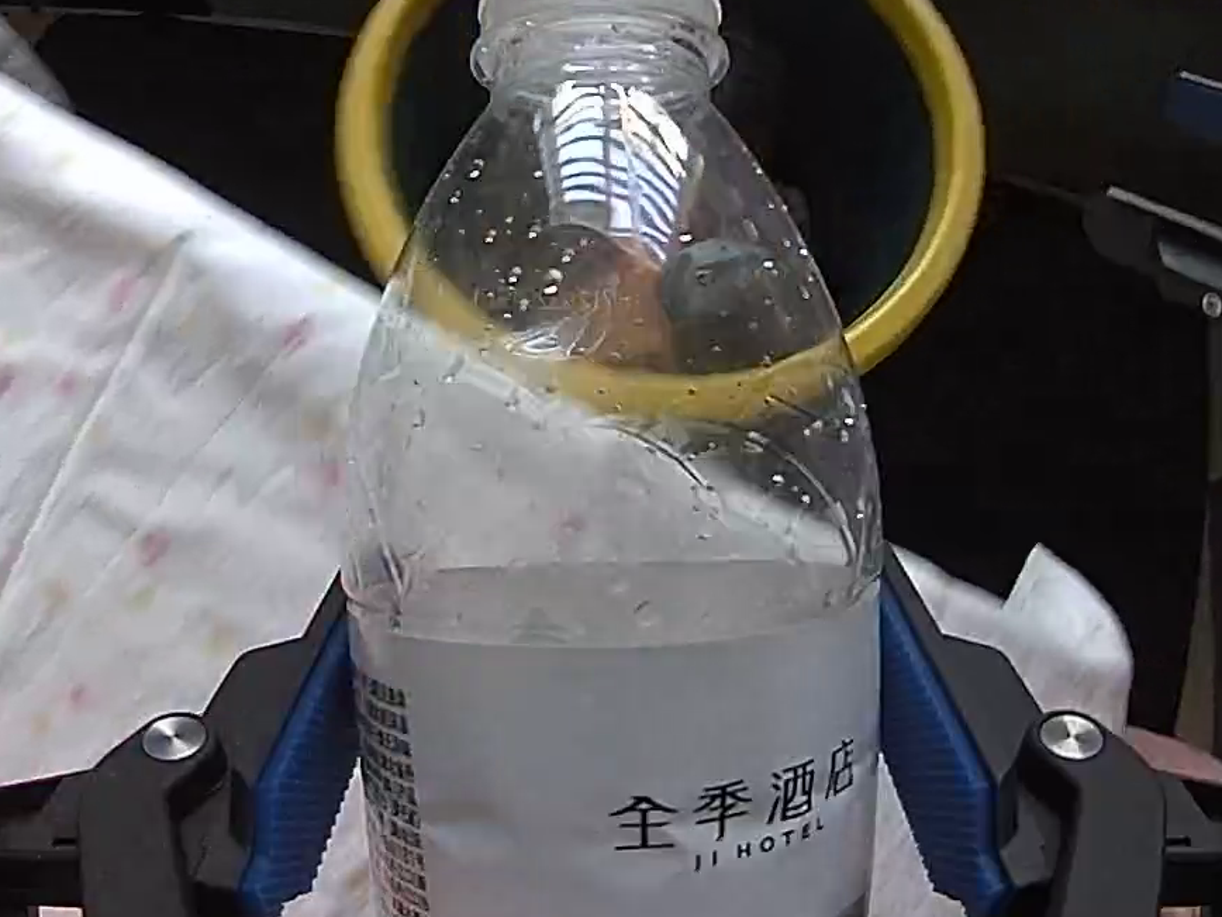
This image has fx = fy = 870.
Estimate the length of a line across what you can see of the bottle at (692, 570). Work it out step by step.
Physical span ~ 6.0 cm
Opposite edges: (344, 567), (882, 573)
Apparent span = sqrt((882 - 344)**2 + (573 - 567)**2) = 538 px
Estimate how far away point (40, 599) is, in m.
0.194
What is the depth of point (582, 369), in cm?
8.8
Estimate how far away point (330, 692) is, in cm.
9.3
